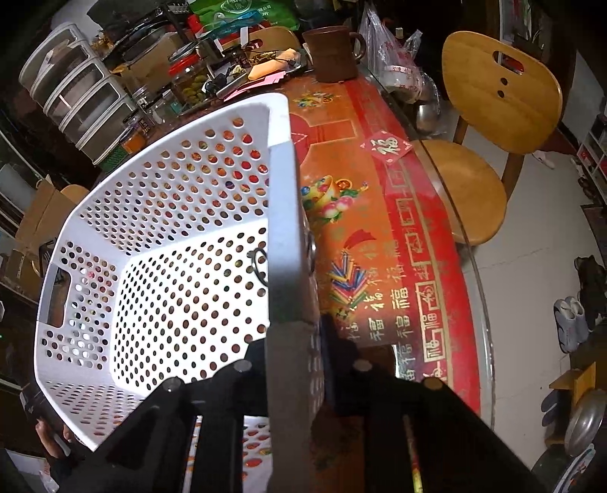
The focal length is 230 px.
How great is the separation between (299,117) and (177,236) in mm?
254

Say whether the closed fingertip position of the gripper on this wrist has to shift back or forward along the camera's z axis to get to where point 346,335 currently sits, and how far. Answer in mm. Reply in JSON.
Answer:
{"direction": "forward", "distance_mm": 41}

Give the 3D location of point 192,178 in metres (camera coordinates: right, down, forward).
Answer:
(-0.092, -0.070, 0.176)

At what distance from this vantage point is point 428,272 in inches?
6.72

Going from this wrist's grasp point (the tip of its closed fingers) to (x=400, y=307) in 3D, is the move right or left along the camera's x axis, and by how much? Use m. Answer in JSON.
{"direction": "right", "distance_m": 0.076}

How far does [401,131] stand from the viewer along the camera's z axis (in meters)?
0.250

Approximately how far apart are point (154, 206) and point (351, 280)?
20.2 cm

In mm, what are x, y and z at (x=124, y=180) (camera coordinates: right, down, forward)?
(-165, -75, 163)

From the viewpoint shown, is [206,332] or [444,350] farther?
[206,332]

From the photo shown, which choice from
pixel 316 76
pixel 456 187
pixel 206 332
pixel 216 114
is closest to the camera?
pixel 216 114

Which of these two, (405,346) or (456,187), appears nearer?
(405,346)

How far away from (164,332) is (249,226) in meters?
0.143

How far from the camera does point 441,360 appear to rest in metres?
0.140

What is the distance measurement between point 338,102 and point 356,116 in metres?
0.060

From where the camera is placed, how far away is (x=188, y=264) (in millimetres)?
226

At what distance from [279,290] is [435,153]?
0.846m

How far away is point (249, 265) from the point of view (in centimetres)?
20.6

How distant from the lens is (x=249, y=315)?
188mm

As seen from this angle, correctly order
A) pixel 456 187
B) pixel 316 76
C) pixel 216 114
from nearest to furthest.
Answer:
pixel 216 114 < pixel 316 76 < pixel 456 187

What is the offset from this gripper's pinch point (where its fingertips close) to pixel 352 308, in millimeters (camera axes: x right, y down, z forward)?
(40, 1, 49)

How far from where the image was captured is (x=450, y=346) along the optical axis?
142 millimetres

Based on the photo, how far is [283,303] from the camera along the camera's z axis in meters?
0.063

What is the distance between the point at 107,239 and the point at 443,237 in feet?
1.250

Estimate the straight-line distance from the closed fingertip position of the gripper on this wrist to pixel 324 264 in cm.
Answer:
8.1

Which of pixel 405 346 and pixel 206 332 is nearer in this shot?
pixel 405 346

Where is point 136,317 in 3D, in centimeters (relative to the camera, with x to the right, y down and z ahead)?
(-19.3, 6.8, 21.9)

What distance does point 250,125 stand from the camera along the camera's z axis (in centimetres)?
13.6
